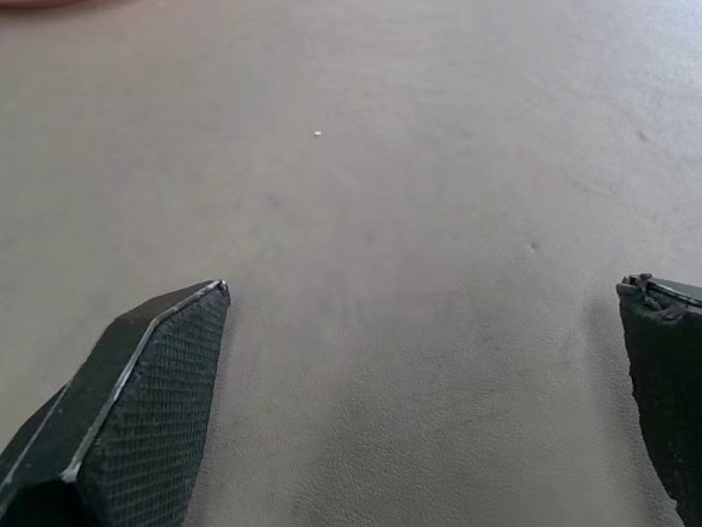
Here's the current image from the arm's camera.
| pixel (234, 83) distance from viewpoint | 6.6 inches |
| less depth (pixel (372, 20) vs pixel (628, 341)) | pixel (628, 341) |
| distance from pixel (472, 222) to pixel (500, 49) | 3.2 inches |
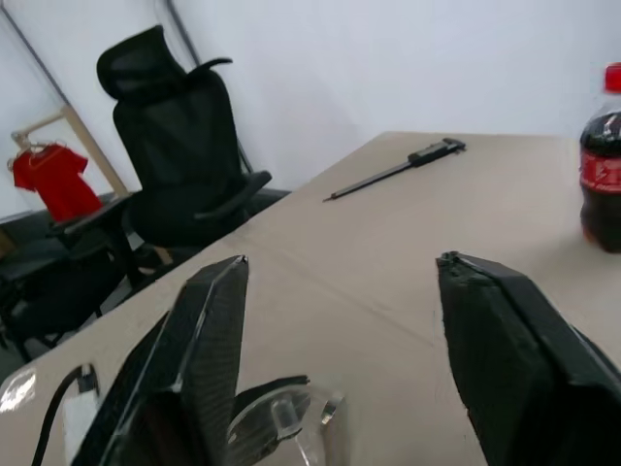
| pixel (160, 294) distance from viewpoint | 22.5 inches |
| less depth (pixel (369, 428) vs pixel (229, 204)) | pixel (369, 428) |
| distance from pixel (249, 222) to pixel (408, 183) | 10.8 inches |
